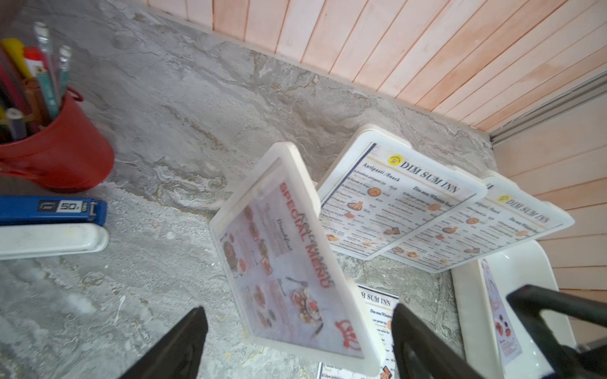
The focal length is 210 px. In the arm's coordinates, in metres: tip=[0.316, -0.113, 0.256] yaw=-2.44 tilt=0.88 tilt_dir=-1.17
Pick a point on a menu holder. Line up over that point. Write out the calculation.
Menu holder: at (302, 307)
Where the gripper would land: (245, 292)
Gap right in the picture ~ 0.037 m
Gap up in the picture ~ -0.008 m
Picture right, in the arm's axes = (cos(yaw), sin(yaw)) = (cos(-2.44), sin(-2.44)) = (-0.764, -0.645)
Picture up, in the arm's axes = (-sin(yaw), cos(yaw)) = (0.645, -0.764)
Move = gap right * picture right + gap up * picture up = 0.037 * (-0.764, -0.645) + (-0.008) * (0.645, -0.764) = (-0.033, -0.018) m
New position = tip + move = (0.316, -0.113) + (-0.033, -0.018) = (0.283, -0.131) m
Distance to move = sqrt((-0.033)**2 + (-0.018)**2) = 0.038 m
Lined up before moving (within 0.02 m)? 0.038 >= 0.02, so no
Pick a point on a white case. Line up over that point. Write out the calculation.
White case: at (76, 236)
Where the gripper would land: (245, 292)
Gap right in the picture ~ -0.188 m
Gap up in the picture ~ 0.057 m
Picture right, in the arm's axes = (cos(yaw), sin(yaw)) = (cos(-2.44), sin(-2.44)) = (-0.764, -0.645)
Picture up, in the arm's axes = (-sin(yaw), cos(yaw)) = (0.645, -0.764)
Move = gap right * picture right + gap up * picture up = -0.188 * (-0.764, -0.645) + 0.057 * (0.645, -0.764) = (0.180, 0.078) m
New position = tip + move = (0.316, -0.113) + (0.180, 0.078) = (0.496, -0.035) m
Distance to move = sqrt(0.180**2 + 0.078**2) = 0.196 m
Lined up before moving (within 0.02 m)? 0.196 >= 0.02, so no
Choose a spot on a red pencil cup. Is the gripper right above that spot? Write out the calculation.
Red pencil cup: at (64, 158)
Where the gripper would land: (245, 292)
Gap right in the picture ~ -0.202 m
Gap up in the picture ~ 0.126 m
Picture right, in the arm's axes = (cos(yaw), sin(yaw)) = (cos(-2.44), sin(-2.44)) = (-0.764, -0.645)
Picture up, in the arm's axes = (-sin(yaw), cos(yaw)) = (0.645, -0.764)
Move = gap right * picture right + gap up * picture up = -0.202 * (-0.764, -0.645) + 0.126 * (0.645, -0.764) = (0.236, 0.034) m
New position = tip + move = (0.316, -0.113) + (0.236, 0.034) = (0.552, -0.079) m
Distance to move = sqrt(0.236**2 + 0.034**2) = 0.238 m
Lined up (within 0.02 m)? 0.238 >= 0.02, so no
